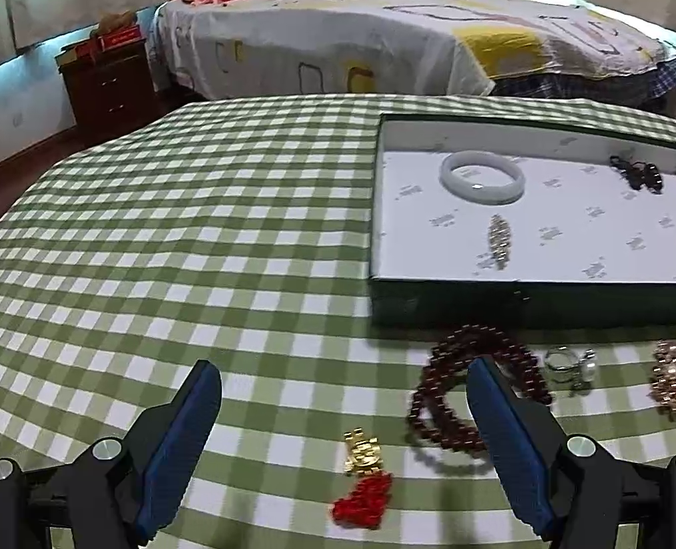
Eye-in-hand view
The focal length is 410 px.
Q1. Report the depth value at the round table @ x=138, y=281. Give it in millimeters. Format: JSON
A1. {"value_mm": 249}

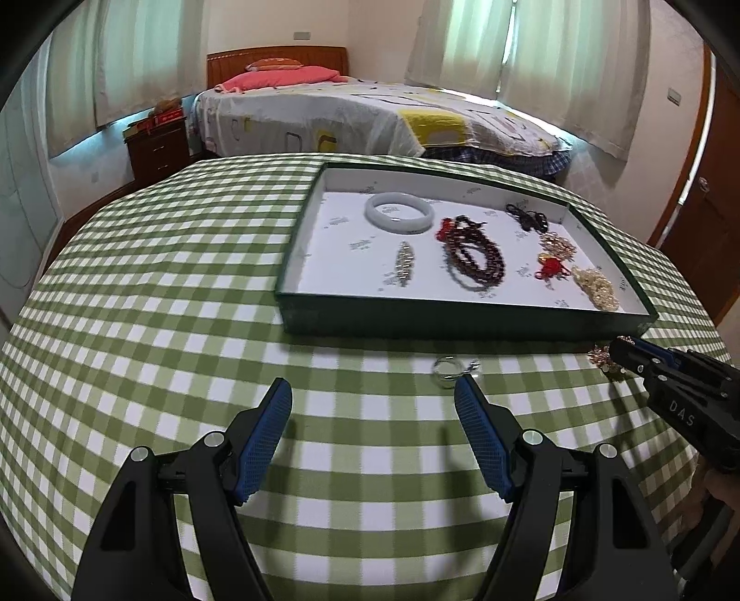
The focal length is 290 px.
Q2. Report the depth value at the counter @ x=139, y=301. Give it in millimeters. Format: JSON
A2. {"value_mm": 171}

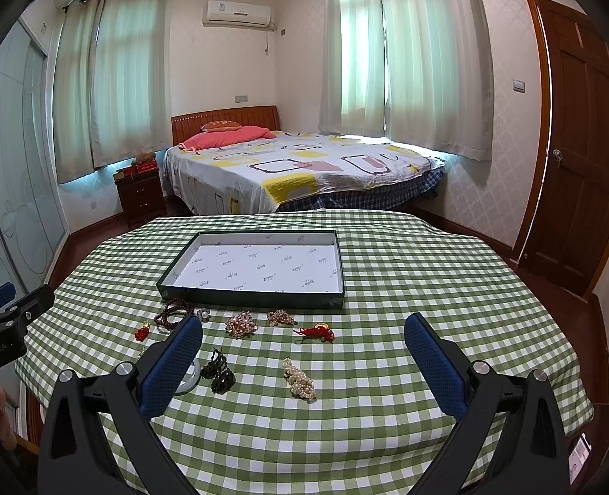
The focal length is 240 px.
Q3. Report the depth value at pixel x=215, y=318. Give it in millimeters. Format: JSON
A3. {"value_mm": 364}

